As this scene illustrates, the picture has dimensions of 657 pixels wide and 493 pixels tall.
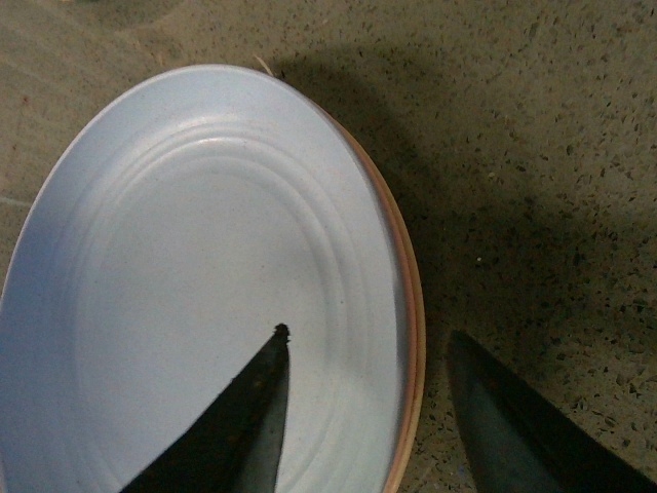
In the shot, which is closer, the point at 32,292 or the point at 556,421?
the point at 556,421

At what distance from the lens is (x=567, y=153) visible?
130mm

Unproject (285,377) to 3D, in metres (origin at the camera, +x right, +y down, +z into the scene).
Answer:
(-0.010, 0.029, 0.095)

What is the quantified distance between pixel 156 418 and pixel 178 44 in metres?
0.204

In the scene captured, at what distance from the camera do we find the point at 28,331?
201 millimetres

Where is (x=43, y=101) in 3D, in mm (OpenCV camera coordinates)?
(-220, -116, 312)

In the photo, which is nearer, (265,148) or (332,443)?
(332,443)

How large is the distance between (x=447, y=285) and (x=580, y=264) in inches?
1.62

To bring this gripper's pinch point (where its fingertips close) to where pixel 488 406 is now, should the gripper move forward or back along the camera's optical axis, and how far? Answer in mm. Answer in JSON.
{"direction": "back", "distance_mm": 23}

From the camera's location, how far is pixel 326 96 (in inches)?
7.03

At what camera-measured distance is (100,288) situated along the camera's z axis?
0.207 m

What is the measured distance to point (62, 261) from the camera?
0.682ft

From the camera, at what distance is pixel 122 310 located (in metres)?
0.199

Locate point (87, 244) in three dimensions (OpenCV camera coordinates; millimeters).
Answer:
(-124, -3, 210)

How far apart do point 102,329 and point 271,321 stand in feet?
0.337

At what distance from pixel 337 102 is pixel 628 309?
0.130m

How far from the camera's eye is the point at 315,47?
187mm

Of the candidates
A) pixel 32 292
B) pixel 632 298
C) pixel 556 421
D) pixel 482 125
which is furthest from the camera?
pixel 32 292

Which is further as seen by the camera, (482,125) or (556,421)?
(482,125)

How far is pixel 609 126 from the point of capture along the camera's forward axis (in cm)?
12.5

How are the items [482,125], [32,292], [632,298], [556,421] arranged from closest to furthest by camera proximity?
[556,421]
[632,298]
[482,125]
[32,292]

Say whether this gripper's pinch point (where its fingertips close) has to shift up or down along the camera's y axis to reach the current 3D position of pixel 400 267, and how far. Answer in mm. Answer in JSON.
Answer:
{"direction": "up", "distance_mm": 18}

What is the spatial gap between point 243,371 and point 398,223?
0.063 meters

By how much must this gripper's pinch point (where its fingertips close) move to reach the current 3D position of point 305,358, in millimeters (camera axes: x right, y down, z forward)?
(-16, 16, 47)

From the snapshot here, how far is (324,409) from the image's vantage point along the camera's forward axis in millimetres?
140

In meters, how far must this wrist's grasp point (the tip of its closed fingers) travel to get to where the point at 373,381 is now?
0.033

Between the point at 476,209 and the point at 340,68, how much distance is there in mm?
88
